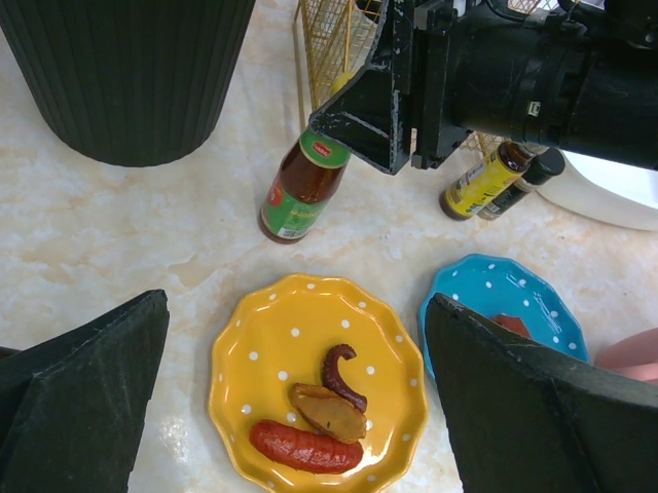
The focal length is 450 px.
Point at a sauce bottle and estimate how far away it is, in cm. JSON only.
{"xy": [488, 179], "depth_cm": 45.7}
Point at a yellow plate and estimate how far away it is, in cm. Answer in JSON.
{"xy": [311, 313], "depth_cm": 41.5}
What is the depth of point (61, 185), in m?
0.411
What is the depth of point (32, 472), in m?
0.074
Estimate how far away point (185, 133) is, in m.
0.415
